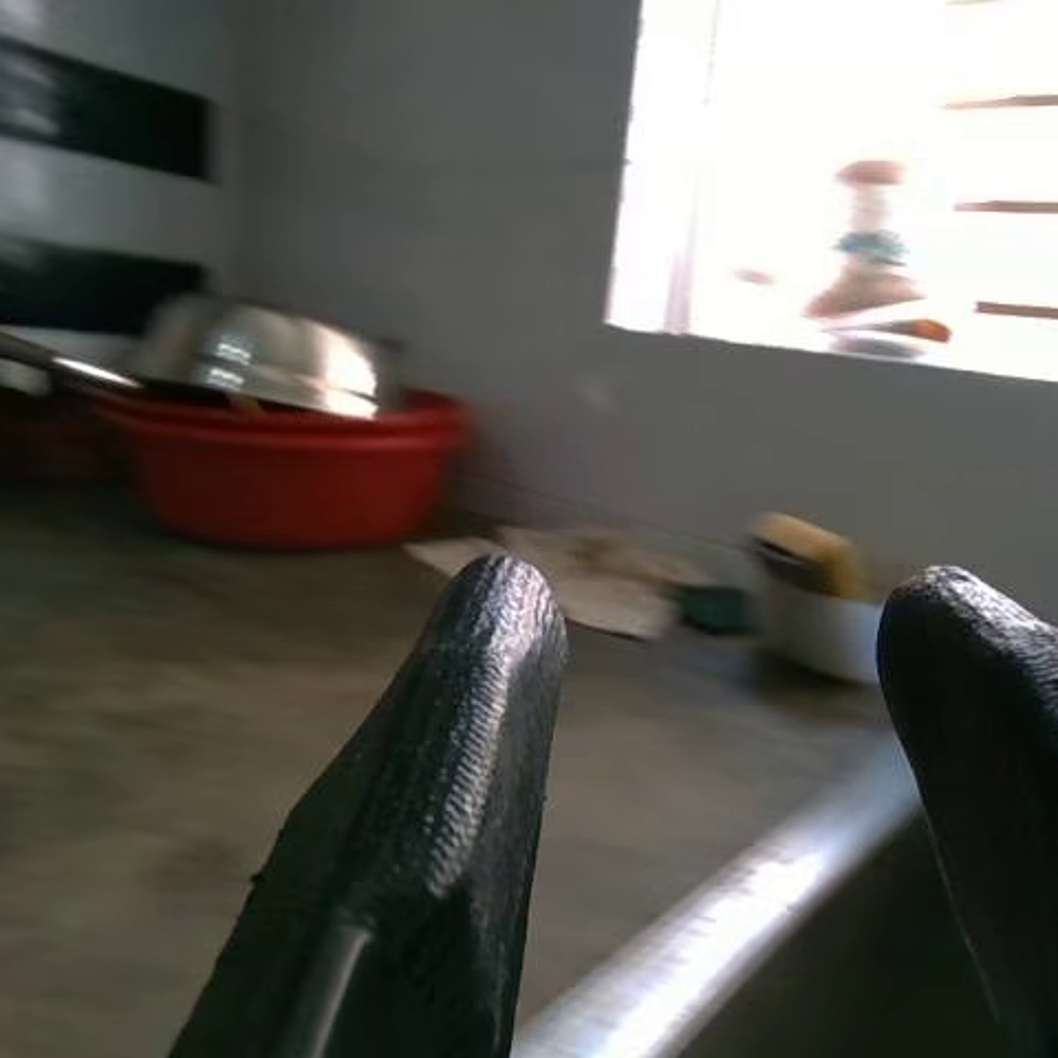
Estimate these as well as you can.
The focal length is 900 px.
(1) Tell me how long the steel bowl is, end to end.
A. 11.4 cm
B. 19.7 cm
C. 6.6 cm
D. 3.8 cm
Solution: B
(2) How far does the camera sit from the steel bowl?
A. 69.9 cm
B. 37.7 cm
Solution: A
